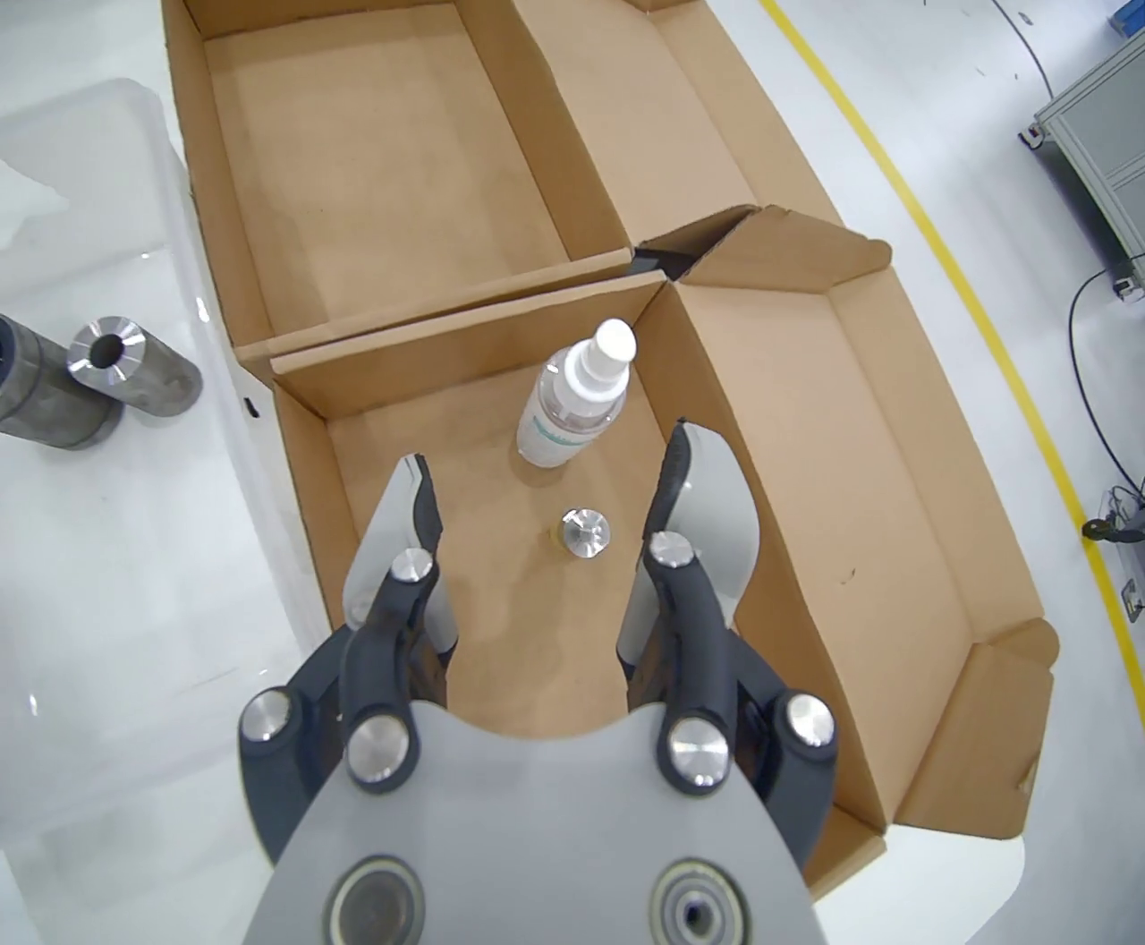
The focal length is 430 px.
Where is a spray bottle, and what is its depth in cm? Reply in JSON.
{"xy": [576, 406], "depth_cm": 17.4}
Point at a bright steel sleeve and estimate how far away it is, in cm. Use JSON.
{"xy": [134, 368], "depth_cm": 20.0}
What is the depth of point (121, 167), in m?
0.210
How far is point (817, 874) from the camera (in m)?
0.196
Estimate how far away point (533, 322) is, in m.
0.236
